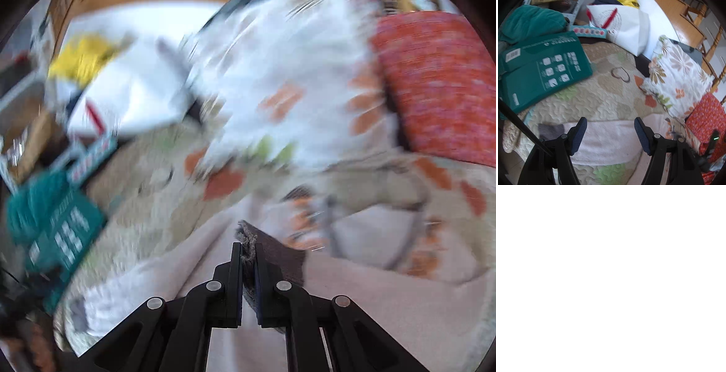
Measured point to point, pixel (623, 165) and the quilted bed cover @ (597, 96) are 22.6 centimetres apart.
Measured point to point, the green box @ (540, 74) and the white paper bag @ (626, 31) are 47.5 centimetres apart.
Measured point to point, pixel (554, 43) and the floral pillow @ (676, 79) are 58.6 centimetres apart.
Measured point to point, pixel (586, 101) and pixel (676, 56) are 53.0 centimetres apart.
Measured point to point, pixel (594, 52) and pixel (541, 73) are 26.5 centimetres apart.
For the floral pillow @ (676, 79) versus pixel (554, 43), the deeper object is the floral pillow @ (676, 79).
The green box @ (540, 74) and the quilted bed cover @ (597, 96) differ in depth, and the closer of them is the green box.
The distance from the camera to pixel (676, 56) is 36.7 centimetres.
